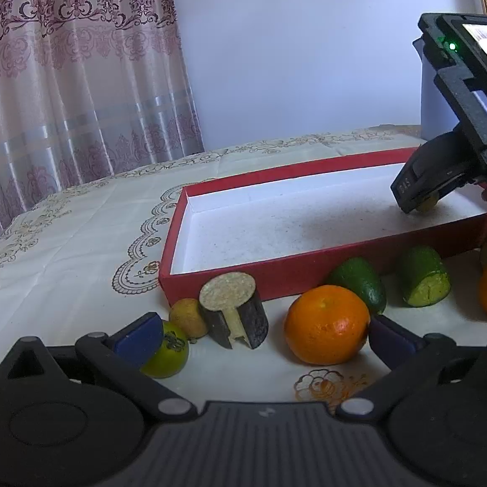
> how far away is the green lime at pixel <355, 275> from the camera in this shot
Approximately 183 millimeters.
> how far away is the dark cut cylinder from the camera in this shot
Approximately 164 millimeters.
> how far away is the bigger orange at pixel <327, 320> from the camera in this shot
Approximately 150 millimeters.
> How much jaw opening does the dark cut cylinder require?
Approximately 34 millimeters.
